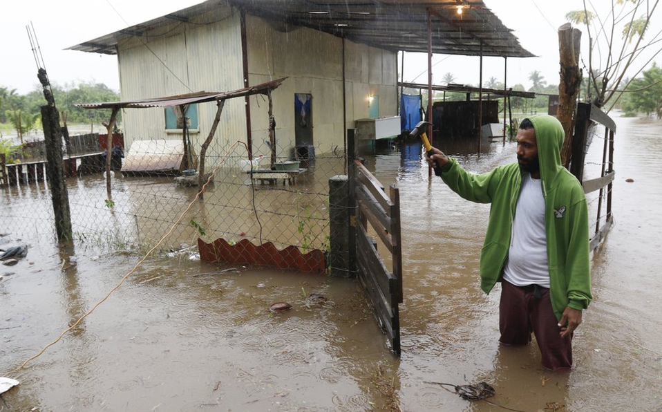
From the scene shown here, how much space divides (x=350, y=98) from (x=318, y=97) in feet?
7.87

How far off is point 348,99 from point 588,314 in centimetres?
1537

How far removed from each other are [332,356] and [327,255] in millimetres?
1541

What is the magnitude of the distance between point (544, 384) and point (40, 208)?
366 inches

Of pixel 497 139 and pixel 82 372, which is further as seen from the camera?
pixel 497 139

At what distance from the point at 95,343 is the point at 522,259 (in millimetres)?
2960

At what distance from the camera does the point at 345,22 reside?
1423 centimetres

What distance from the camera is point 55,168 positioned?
18.0ft

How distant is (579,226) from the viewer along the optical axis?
2508 mm

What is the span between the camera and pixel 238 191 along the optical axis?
10.6 metres

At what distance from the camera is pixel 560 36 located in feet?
11.8

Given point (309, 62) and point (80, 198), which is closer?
point (80, 198)

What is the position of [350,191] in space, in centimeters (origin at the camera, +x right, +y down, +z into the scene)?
(16, -12, 406)

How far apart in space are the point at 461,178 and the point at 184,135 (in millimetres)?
10387

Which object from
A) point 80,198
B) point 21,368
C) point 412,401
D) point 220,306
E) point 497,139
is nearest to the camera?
point 412,401

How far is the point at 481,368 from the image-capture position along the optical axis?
9.59ft

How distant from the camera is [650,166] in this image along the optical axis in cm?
1293

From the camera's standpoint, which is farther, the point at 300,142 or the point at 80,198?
the point at 300,142

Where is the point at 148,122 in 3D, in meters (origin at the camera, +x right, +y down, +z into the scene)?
(-6.02, -2.76, 15.54)

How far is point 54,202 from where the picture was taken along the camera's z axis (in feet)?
18.5

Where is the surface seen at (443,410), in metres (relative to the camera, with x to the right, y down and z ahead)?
(0.60, 1.09, 2.53)

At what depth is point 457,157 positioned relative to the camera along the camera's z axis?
1638 centimetres

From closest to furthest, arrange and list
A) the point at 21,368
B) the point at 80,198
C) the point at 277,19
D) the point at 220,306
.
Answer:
the point at 21,368 → the point at 220,306 → the point at 80,198 → the point at 277,19
